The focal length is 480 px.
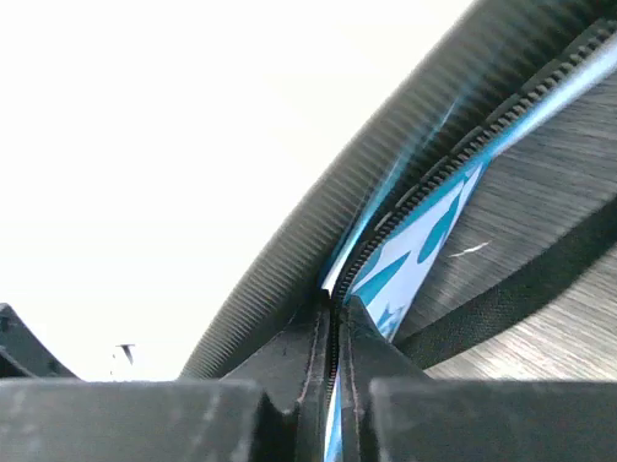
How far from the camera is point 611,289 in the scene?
17.7cm

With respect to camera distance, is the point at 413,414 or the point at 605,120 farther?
the point at 605,120

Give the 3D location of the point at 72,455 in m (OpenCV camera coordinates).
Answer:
(-0.015, 0.015, 0.032)

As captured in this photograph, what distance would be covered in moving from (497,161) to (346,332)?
15.3 cm

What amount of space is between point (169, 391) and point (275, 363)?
55 millimetres

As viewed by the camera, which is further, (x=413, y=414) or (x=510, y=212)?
(x=510, y=212)

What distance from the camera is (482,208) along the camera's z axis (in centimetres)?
22.7

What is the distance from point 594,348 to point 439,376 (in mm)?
82

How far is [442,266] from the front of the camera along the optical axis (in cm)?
24.5

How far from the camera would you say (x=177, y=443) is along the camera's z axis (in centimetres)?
3.2

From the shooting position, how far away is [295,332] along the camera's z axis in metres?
0.10

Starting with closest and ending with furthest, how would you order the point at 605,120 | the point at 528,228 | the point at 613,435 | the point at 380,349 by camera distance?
the point at 613,435 < the point at 380,349 < the point at 605,120 < the point at 528,228

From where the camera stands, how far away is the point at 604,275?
180 millimetres

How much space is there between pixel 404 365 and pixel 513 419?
56 mm

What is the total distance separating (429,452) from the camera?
0.03 meters

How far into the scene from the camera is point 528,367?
204 millimetres

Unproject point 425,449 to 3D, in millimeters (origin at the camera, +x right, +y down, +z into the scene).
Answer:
(8, 14, 30)

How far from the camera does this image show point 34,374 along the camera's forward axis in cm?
23.9

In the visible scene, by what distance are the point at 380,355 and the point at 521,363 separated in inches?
5.75

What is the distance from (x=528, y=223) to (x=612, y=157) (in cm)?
4.3

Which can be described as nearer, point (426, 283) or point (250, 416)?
point (250, 416)

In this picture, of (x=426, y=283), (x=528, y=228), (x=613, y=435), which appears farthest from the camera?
(x=426, y=283)

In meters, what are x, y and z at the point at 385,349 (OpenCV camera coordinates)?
(0.015, 0.024, 0.094)
